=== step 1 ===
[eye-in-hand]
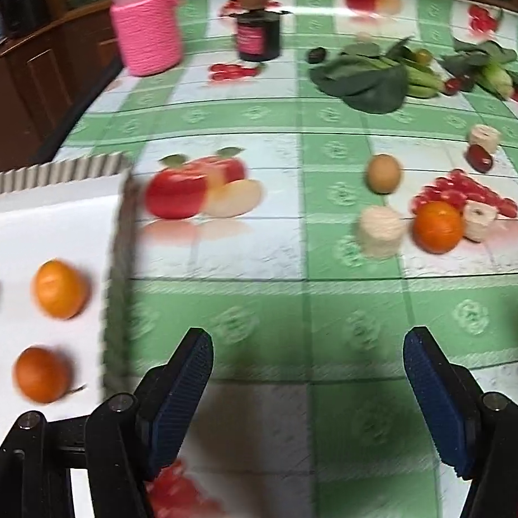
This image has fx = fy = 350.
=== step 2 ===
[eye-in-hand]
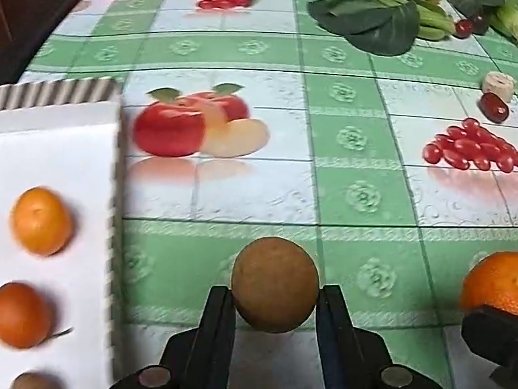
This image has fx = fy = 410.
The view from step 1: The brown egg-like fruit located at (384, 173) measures 2.6 centimeters across.
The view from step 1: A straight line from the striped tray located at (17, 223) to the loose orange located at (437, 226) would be 30.1 centimeters long.
